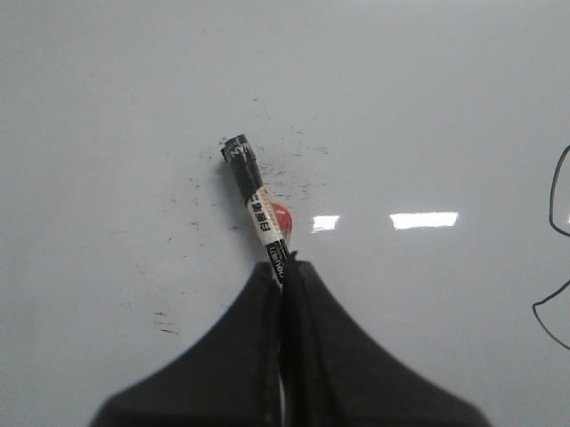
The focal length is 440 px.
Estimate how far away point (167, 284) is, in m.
0.317
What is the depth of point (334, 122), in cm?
33.7
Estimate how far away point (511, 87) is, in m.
0.343
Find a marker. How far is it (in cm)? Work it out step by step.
Position in the image: (238, 155)
Endpoints: (249, 214), (272, 204)
Size in pixels = √((272 − 249)² + (214 − 204)²) = 25 px
True size ≈ 1.7 cm
Depth = focal length × true size ÷ size in pixels = 440 × 1.7 ÷ 25 = 29.9 cm
